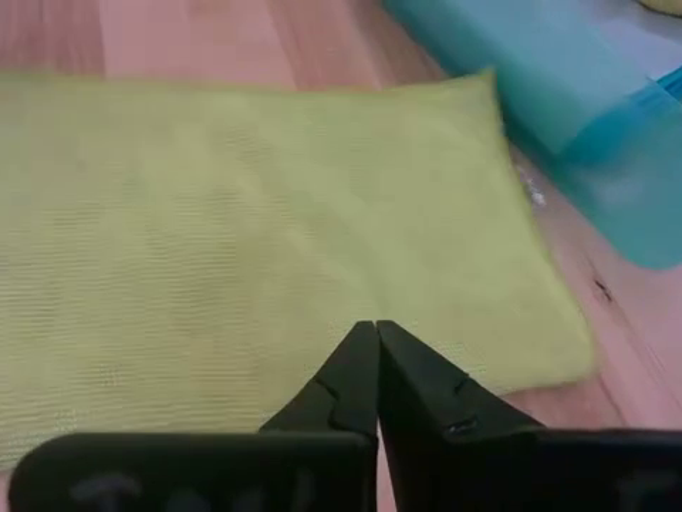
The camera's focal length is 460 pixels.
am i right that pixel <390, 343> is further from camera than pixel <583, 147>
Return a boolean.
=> false
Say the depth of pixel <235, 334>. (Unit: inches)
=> 6.6 inches
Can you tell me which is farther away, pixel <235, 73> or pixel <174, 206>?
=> pixel <235, 73>
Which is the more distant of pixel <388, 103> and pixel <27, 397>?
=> pixel <388, 103>
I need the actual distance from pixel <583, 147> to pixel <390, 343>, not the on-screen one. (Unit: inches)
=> 6.5 inches
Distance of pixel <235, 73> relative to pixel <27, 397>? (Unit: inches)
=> 6.7 inches
